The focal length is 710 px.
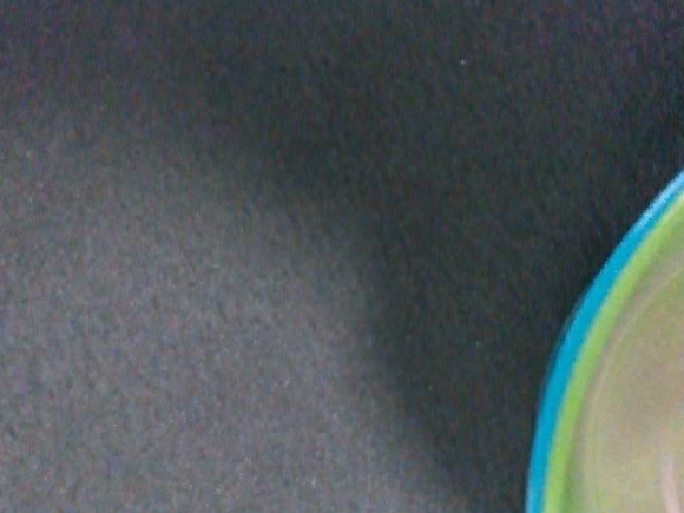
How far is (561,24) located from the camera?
0.429 feet

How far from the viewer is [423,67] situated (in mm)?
132

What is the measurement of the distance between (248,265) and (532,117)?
0.192 ft

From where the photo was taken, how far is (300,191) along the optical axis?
0.434 ft

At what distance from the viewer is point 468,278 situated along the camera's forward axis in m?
0.131

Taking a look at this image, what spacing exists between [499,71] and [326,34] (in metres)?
0.032

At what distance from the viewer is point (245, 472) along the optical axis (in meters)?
0.131

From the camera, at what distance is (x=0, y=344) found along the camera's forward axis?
134 mm

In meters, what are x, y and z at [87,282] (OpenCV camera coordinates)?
(-0.047, 0.005, 0.133)

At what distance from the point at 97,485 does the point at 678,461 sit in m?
0.102

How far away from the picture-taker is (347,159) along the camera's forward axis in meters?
0.132

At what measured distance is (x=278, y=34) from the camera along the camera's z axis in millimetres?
133

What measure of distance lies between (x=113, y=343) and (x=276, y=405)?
0.032 m

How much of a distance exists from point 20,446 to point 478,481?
8.4 cm

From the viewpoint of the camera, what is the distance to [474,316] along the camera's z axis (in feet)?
0.428

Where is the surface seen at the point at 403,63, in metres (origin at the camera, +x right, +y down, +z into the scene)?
(0.011, -0.035, 0.132)

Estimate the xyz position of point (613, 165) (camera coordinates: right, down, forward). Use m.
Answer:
(0.049, -0.016, 0.130)
